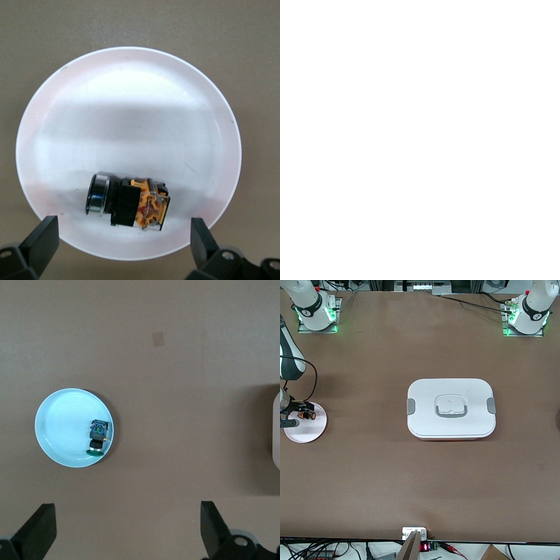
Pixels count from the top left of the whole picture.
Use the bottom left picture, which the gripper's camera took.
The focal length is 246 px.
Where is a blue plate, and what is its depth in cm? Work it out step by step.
Position in the image: (61, 427)
Opposite edges: (35, 428), (114, 428)
Apparent size = 114 - 35 = 79 px
True size ≈ 18.5 cm
Distance = focal length · true size / apparent size = 246 · 18.5 / 79 = 57.6 cm
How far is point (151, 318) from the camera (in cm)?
52.7
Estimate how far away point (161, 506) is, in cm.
58.9
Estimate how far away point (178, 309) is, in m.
0.520
